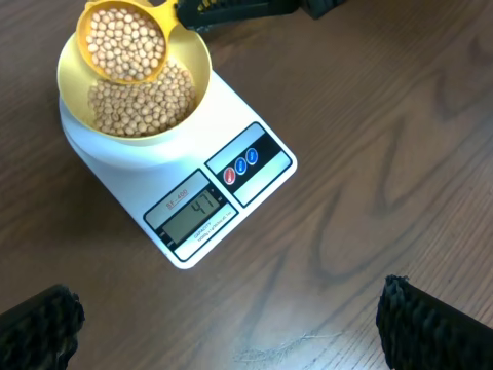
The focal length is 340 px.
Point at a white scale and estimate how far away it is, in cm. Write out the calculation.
Pixel: (190, 183)
Edge pixels: (113, 195), (231, 89)
Size in pixels = √((231 - 113)² + (195 - 89)²) = 159 px
Actual size ≈ 15.0 cm
Distance = focal length × actual size / size in pixels = 340 × 15.0 / 159 = 32.1 cm
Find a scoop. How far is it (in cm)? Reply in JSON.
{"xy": [167, 16], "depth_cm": 22.9}
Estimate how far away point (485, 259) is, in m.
0.327
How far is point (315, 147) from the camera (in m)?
0.346
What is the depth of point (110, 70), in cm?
24.9
